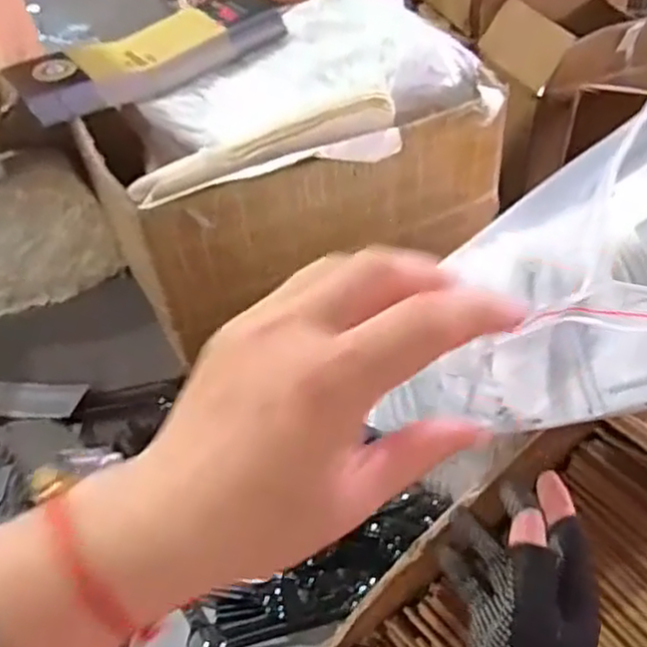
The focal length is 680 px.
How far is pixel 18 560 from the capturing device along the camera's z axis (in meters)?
0.20

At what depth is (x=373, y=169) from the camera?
0.68 m

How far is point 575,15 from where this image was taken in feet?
6.01

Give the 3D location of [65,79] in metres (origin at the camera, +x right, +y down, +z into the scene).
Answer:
(-0.246, -0.231, 0.733)

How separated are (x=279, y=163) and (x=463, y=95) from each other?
0.23 m

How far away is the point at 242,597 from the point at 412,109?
0.50m

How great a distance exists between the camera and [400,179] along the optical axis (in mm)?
713

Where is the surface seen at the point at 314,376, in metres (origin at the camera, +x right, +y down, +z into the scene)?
(-0.001, 0.016, 0.187)

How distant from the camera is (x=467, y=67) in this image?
76.6 cm

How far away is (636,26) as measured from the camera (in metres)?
1.65

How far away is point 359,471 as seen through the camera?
0.21 m

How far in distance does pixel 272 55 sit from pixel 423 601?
59.5 centimetres

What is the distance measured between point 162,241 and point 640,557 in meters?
0.48

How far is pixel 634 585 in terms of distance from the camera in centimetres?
48.3

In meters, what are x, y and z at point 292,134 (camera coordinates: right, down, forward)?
(-0.023, -0.164, 0.645)

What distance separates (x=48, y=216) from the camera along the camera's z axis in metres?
0.80
